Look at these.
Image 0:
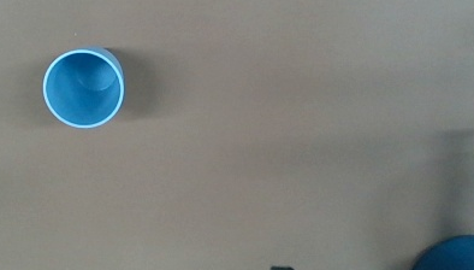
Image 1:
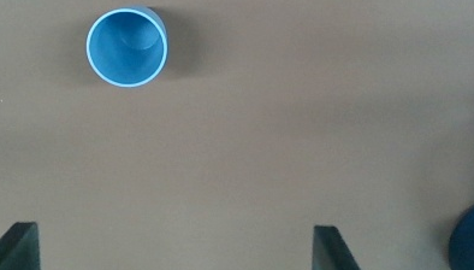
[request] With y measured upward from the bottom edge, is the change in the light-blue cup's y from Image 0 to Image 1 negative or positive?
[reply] positive
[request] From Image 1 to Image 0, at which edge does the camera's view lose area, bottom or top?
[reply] bottom
